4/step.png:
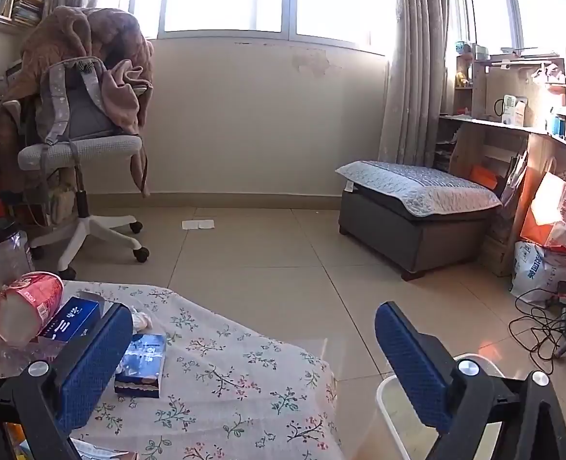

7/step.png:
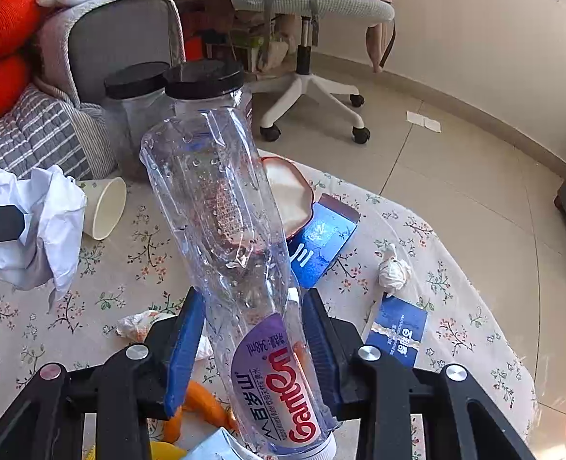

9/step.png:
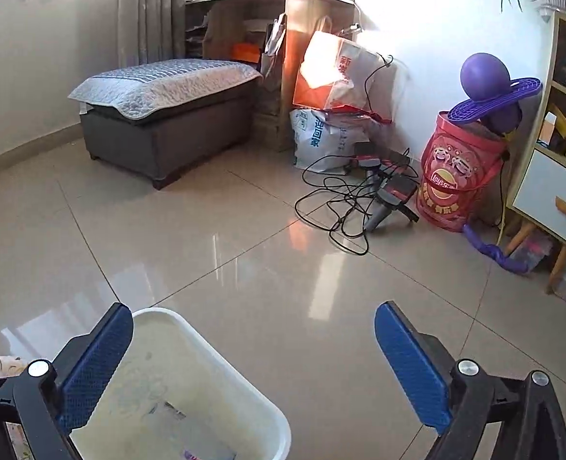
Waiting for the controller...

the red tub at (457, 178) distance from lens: 80.6 cm
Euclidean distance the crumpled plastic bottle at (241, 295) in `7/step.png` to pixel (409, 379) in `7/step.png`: 6.0 cm
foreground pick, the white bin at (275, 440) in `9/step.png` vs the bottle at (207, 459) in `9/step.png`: The white bin
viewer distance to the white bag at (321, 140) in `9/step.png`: 106.9 cm
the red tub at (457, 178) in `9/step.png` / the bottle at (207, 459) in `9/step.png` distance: 94.0 cm
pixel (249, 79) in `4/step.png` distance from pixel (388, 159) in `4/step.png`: 92.8 cm
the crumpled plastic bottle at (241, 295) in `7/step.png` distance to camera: 9.8 cm
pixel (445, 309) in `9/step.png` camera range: 65.5 cm
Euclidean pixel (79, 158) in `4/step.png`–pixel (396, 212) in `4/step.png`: 116.9 cm
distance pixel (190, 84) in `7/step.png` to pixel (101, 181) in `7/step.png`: 16.1 cm
